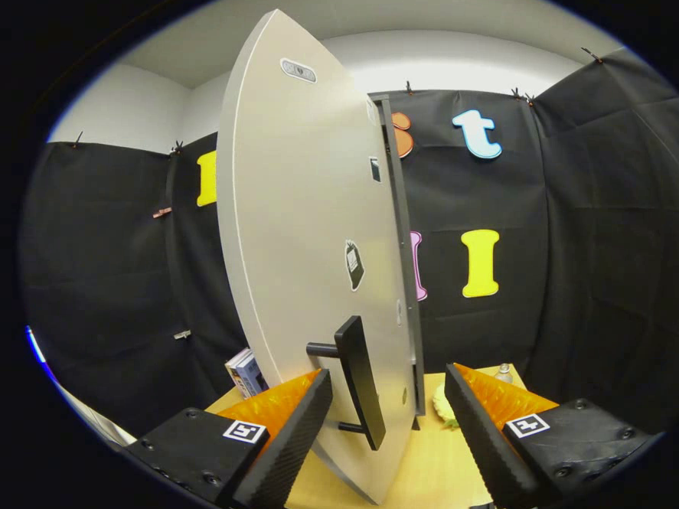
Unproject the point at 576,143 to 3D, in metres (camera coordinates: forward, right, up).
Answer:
(0.549, 0.887, 0.538)

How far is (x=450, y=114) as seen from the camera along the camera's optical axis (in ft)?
2.754

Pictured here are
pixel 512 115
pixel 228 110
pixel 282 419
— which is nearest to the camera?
pixel 282 419

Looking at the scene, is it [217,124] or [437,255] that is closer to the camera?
[437,255]

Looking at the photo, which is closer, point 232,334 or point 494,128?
point 494,128

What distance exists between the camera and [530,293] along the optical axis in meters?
0.861

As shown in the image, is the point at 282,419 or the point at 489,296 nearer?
the point at 282,419

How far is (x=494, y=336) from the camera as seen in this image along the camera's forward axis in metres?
0.917

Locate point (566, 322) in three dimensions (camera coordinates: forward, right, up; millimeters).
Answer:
(692, 939, -328)

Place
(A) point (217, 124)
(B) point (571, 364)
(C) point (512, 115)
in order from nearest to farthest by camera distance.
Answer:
1. (B) point (571, 364)
2. (C) point (512, 115)
3. (A) point (217, 124)

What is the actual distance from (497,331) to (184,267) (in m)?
1.545

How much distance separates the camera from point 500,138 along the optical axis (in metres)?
0.807

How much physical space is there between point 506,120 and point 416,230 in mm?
748

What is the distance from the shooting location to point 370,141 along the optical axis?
0.338 meters

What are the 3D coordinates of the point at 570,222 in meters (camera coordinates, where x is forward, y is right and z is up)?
(0.680, 0.909, 0.168)

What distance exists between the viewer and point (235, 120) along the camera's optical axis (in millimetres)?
106

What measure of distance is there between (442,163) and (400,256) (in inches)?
26.61

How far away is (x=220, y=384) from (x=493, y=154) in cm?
183.6

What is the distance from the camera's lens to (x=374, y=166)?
34.2 centimetres

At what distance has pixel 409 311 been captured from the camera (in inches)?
17.66

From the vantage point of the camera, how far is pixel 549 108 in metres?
0.619

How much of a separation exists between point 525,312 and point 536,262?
0.899 ft

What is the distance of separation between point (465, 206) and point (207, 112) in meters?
1.529
